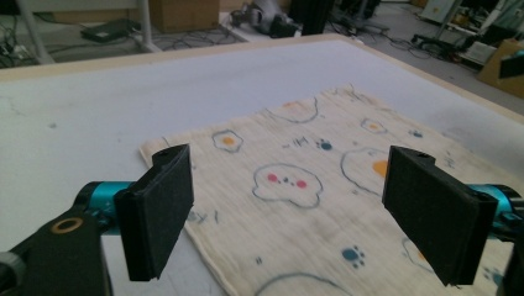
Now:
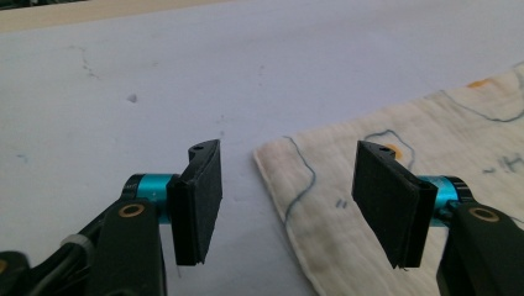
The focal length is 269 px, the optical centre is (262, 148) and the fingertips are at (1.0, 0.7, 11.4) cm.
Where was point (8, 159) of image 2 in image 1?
out of view
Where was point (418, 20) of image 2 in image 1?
[259, 71]
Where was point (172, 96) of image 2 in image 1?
[83, 123]
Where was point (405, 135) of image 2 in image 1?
[239, 132]
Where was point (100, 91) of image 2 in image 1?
[25, 123]
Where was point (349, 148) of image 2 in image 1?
[201, 140]
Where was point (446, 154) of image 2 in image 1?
[263, 140]
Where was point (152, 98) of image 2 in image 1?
[68, 124]
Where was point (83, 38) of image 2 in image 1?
[10, 91]
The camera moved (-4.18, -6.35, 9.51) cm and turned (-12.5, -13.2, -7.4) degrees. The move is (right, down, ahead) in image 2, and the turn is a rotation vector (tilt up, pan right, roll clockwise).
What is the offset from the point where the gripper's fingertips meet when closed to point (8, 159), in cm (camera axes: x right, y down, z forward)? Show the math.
Same point in image 1: out of view, so can't triangulate
Estimated depth ≈ 13.0 cm
Right of the camera = (x - centre x) * depth / focal length = (8 - 262) * 13.0 / 269 = -12.3 cm
Down from the camera = (y - centre y) * depth / focal length = (159 - 148) * 13.0 / 269 = 0.5 cm
From the fingertips = (right, down, depth) - fingertips = (-12.3, 0.5, 13.0) - (1.0, 0.7, 11.4) = (-13.3, -0.2, 1.6) cm
Would the fingertips close on that exact spot? no
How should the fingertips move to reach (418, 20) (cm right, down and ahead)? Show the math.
Same point in image 1: (259, 71)
Lens distortion: small
Corrected for the turn = (259, 71) rotated by (12.5, 13.2, 7.4) degrees = (340, 3)
Parallax in x = 340 - 418 = -78 px
Pixels from centre = 340 - 262 = 78 px
Depth = (focal length * move right - pixels from centre * move ahead) / parallax = (269 * (-4.18) - 78 * 9.51) / (-78) = (-1124.42 - 741.78) / (-78) = -1866.2 / (-78) = 23.9 cm
Right of the camera ≈ 14.0 cm
Down from the camera ≈ -11.5 cm
From the fingertips = (right, down, depth) - fingertips = (14.0, -11.5, 23.9) - (1.0, 0.7, 11.4) = (13.0, -12.2, 12.5) cm
Would the fingertips close on that exact spot? no
